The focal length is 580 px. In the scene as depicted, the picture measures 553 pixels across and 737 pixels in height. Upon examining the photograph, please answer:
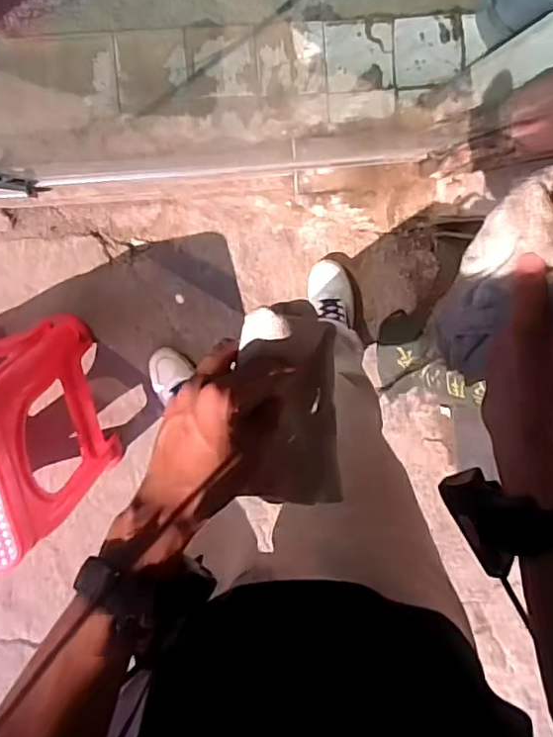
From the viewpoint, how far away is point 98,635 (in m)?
0.369

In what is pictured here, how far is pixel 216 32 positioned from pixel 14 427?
2.848 ft

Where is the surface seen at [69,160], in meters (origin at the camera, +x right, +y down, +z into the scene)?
(-0.432, -0.434, 1.132)

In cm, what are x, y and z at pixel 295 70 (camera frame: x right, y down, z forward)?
(3.9, -63.0, 113.7)

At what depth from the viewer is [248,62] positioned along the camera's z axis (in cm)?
112.7

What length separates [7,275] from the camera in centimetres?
120.6

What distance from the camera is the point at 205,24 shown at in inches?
43.68

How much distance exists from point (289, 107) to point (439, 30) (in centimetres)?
36.4

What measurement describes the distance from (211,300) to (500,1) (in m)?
0.838

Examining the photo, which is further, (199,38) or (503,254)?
(199,38)

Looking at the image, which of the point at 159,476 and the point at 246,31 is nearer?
the point at 159,476

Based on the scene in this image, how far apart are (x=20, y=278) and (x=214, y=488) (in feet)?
3.257

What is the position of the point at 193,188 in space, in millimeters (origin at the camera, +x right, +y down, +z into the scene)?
(-181, -391, 1194)

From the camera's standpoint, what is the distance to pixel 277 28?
1.117 m

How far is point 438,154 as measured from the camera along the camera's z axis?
1.055m

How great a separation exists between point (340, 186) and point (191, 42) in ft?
1.428

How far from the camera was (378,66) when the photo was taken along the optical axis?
1.155 metres

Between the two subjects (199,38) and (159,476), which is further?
(199,38)

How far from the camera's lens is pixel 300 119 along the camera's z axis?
3.836 feet

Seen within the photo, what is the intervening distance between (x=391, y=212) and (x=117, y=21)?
0.700 metres

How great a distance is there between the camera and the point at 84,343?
1.225 m
